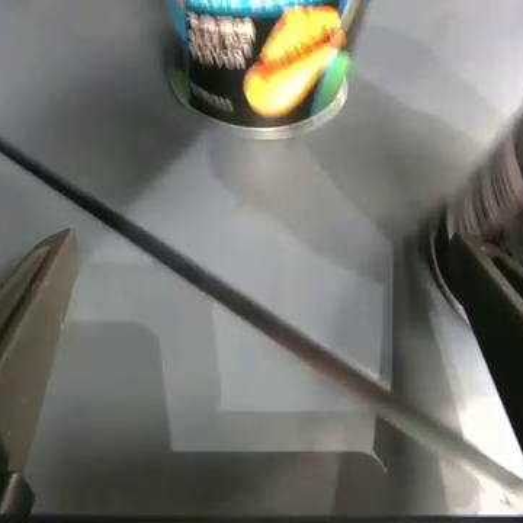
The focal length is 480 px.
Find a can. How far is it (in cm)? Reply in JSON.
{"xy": [262, 50], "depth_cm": 14.3}
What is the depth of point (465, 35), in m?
0.204
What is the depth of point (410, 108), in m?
0.182
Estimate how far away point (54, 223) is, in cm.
15.3
